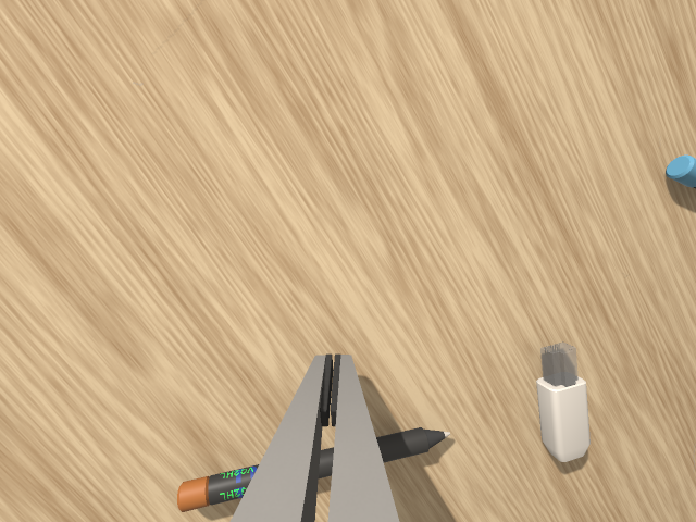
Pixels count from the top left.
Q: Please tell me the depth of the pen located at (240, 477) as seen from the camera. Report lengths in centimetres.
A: 12.3 cm.
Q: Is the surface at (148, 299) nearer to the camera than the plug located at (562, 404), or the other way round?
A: The surface at (148, 299).
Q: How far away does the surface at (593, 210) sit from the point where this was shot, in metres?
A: 0.151 m.
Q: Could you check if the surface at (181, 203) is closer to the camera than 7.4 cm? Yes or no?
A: No.
